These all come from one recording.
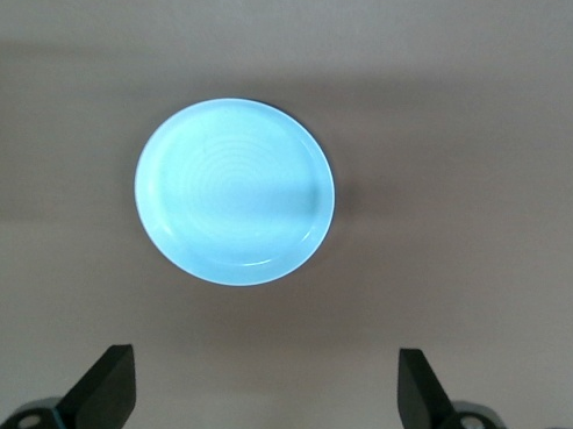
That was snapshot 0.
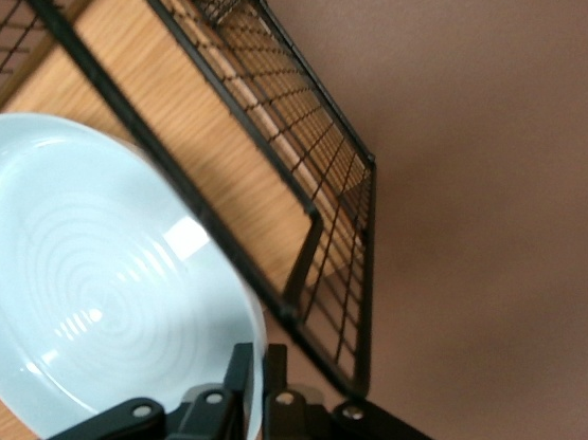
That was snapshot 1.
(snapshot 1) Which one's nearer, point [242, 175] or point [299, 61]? Point [242, 175]
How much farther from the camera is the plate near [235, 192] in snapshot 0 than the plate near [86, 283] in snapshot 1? 252 millimetres
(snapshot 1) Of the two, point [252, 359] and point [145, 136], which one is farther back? Point [252, 359]
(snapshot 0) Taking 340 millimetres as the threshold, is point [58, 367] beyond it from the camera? Yes
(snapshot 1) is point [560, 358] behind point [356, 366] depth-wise Yes
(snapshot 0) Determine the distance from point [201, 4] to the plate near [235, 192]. Approx. 171 millimetres
